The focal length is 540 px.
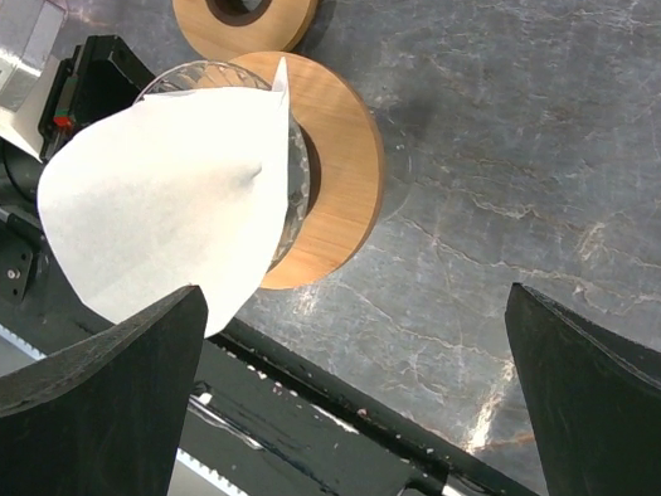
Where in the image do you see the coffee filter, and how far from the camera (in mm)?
(170, 208), 192 mm

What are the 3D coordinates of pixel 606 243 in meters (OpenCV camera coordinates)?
(0.184, -0.003, 0.350)

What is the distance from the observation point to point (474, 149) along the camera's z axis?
0.375 m

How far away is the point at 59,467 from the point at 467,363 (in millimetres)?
354

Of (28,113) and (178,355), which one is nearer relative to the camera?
(178,355)

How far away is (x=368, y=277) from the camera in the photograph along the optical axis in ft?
1.383

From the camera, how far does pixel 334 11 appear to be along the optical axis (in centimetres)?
39.9

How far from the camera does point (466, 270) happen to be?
39.0 centimetres

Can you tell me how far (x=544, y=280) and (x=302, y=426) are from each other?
234 mm

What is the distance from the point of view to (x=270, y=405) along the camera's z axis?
0.475 metres

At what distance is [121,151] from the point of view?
0.625 feet

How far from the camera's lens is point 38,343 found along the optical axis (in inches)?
22.32

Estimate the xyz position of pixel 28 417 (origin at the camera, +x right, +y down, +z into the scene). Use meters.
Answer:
(-0.040, 0.022, 0.074)

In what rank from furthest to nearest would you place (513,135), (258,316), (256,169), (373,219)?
(258,316)
(513,135)
(373,219)
(256,169)

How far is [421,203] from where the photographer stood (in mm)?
396

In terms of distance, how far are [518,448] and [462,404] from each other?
0.165 ft

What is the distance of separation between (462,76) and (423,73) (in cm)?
2.8

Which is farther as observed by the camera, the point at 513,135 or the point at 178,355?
the point at 513,135
